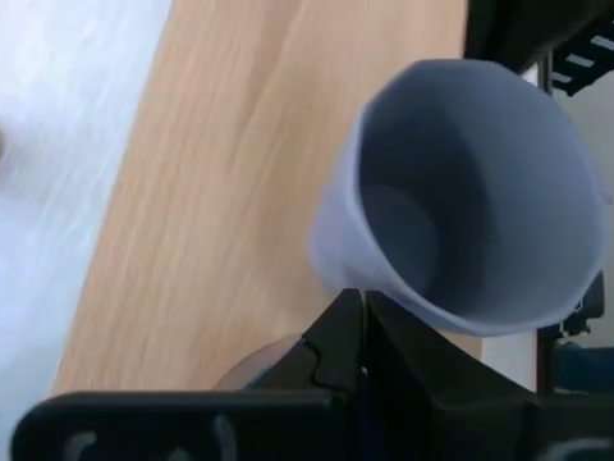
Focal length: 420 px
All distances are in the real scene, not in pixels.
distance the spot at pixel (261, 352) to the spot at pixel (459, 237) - 104 mm.
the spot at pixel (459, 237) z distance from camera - 178 mm.
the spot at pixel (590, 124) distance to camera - 1750 mm.
